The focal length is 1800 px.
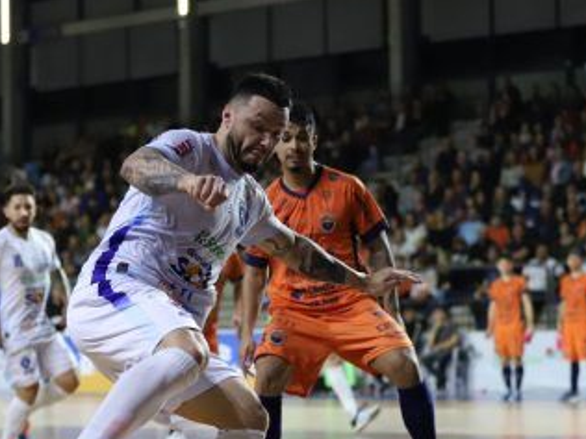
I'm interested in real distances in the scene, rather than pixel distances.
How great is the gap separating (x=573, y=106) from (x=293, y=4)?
1246 cm

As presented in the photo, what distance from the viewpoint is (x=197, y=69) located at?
159ft

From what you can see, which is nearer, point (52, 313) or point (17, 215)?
point (17, 215)

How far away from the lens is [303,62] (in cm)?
4730

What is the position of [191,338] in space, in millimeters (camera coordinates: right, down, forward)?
(-397, 466, 7045)

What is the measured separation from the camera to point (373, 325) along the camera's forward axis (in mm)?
10494

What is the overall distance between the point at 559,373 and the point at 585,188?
13.7ft

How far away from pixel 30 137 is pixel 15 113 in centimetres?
95

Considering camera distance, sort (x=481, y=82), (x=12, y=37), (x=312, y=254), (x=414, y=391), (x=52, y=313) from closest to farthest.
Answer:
(x=312, y=254), (x=414, y=391), (x=52, y=313), (x=481, y=82), (x=12, y=37)

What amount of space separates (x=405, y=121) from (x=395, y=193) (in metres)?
5.27

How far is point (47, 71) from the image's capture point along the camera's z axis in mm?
53445

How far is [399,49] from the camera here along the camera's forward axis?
44168 mm

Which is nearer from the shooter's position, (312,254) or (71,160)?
(312,254)

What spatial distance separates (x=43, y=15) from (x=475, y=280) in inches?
1004

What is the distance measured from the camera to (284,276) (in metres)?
10.8

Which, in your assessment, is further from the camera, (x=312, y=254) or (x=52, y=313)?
(x=52, y=313)

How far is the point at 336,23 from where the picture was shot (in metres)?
46.5

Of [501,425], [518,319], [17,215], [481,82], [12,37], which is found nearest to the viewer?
[17,215]

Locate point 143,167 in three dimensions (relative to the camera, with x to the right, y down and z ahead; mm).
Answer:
(-593, -206, 7133)

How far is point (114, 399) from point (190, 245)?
2.94 ft

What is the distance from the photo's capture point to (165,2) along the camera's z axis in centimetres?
5017

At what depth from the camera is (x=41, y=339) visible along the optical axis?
15361 mm

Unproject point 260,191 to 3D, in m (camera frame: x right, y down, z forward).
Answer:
(-0.14, -0.12, 7.89)
